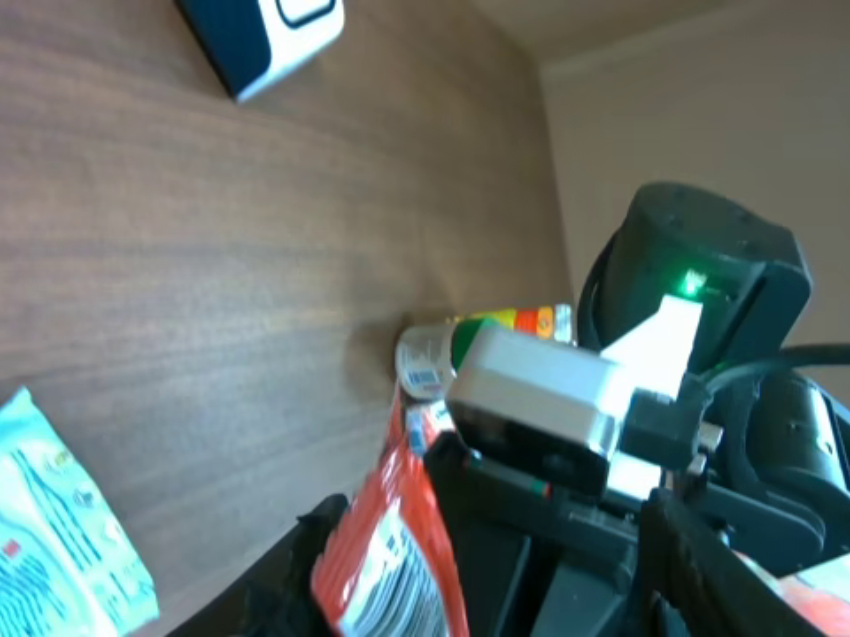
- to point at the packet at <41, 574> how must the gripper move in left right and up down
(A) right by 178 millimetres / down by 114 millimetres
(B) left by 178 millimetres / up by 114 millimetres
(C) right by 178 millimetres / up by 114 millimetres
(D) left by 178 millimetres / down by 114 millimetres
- (D)
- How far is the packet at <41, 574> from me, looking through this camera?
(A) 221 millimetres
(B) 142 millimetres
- (A)
